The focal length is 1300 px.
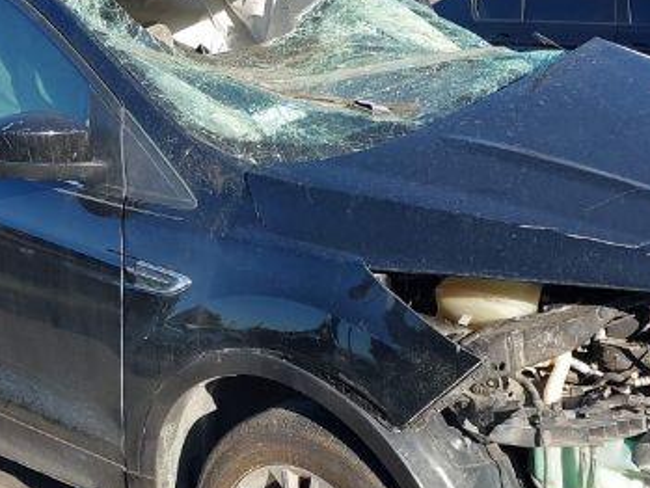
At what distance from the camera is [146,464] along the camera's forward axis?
362 cm

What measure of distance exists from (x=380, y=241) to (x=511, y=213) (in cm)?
32

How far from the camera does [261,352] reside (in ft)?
10.6

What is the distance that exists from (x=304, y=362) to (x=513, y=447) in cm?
57

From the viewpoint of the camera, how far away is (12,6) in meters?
3.94

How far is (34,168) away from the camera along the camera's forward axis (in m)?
3.60

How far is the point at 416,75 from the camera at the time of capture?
4.40m

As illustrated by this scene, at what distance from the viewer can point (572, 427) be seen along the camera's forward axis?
301cm

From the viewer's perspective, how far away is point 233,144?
352cm

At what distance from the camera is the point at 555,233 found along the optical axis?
3.06 meters

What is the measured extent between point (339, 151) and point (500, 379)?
2.59 ft

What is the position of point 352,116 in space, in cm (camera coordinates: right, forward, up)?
(8, 380, 37)

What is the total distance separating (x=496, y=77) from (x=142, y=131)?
1.33 m

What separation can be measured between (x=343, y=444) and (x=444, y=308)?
452mm

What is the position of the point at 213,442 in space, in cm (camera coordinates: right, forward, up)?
(-31, 357, -55)

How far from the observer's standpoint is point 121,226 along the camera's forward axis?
3.55 m

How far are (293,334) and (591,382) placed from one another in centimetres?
80

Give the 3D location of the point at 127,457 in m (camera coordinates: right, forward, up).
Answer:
(-0.56, 3.67, -0.61)
